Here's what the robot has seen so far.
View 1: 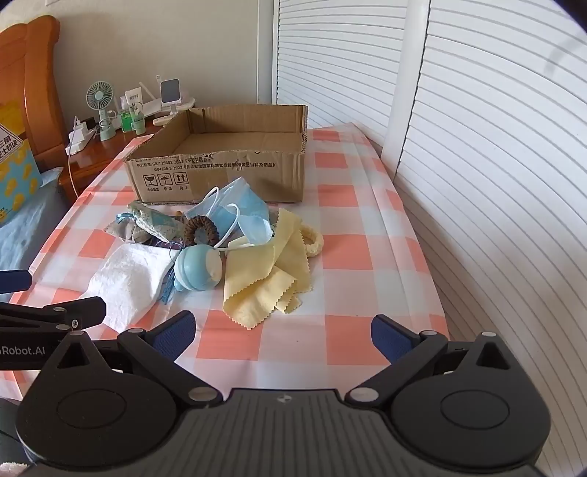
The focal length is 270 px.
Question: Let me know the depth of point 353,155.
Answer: The picture puts point 353,155 at a depth of 0.484 m.

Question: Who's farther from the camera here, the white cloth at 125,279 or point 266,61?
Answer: Of the pair the white cloth at 125,279 and point 266,61, the one farther out is point 266,61.

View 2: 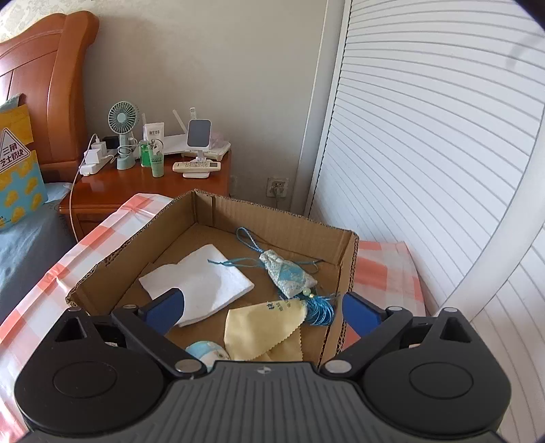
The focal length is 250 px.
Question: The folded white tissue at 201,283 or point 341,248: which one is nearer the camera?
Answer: Between point 341,248 and the folded white tissue at 201,283, the nearer to the camera turns out to be the folded white tissue at 201,283.

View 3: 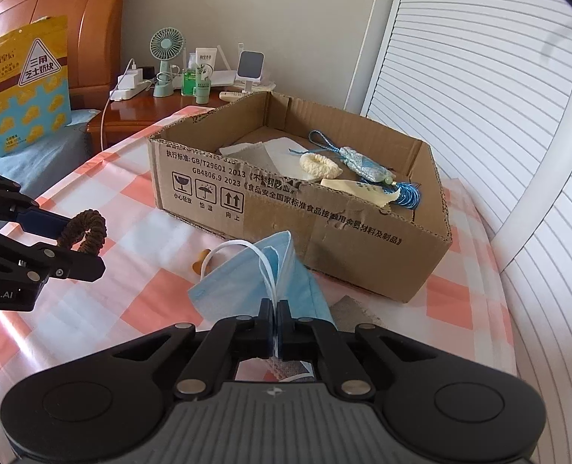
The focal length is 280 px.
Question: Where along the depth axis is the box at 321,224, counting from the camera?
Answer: From the lens, the box at 321,224 is about 0.197 m away.

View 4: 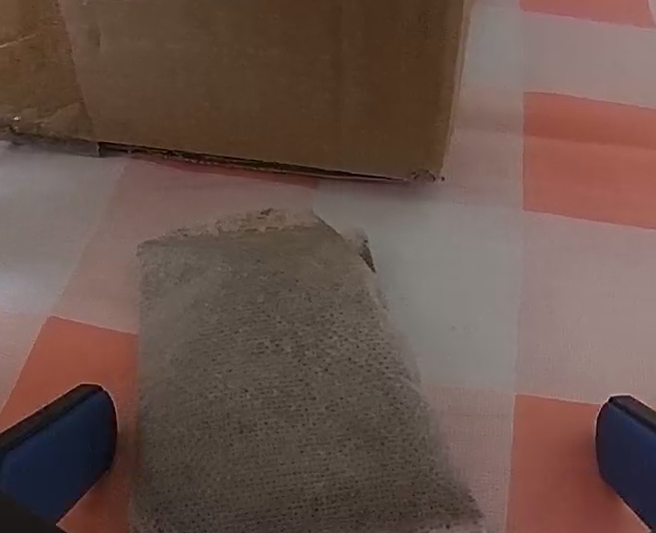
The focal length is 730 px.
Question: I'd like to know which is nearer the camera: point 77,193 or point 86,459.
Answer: Of point 77,193 and point 86,459, the shallower in depth is point 86,459.

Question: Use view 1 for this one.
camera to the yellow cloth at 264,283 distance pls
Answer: The camera depth at the yellow cloth at 264,283 is 0.265 m.

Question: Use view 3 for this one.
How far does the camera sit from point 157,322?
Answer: Relative to the camera, point 157,322 sits at a depth of 0.173 m.

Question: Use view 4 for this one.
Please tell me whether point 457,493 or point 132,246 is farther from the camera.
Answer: From the camera's viewpoint, the farther of point 457,493 and point 132,246 is point 132,246.

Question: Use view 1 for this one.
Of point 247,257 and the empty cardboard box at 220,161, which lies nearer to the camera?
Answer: Of point 247,257 and the empty cardboard box at 220,161, the shallower in depth is point 247,257.

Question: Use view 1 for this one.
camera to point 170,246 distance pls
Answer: The estimated depth of point 170,246 from the camera is 0.296 m.

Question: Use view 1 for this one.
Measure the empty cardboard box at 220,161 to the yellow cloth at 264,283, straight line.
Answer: The direct distance between the empty cardboard box at 220,161 and the yellow cloth at 264,283 works out to 0.165 m.

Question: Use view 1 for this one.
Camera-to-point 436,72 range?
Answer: From where the picture was taken, point 436,72 is about 0.307 m away.

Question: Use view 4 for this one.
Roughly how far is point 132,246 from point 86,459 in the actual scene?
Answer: The distance of point 132,246 from point 86,459 is about 0.073 m.

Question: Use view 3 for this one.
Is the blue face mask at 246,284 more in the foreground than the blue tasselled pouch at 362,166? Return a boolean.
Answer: true

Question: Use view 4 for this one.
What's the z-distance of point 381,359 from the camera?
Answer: Point 381,359 is at a depth of 0.154 m.

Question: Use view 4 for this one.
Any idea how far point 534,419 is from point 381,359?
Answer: Point 534,419 and point 381,359 sit about 0.035 m from each other.

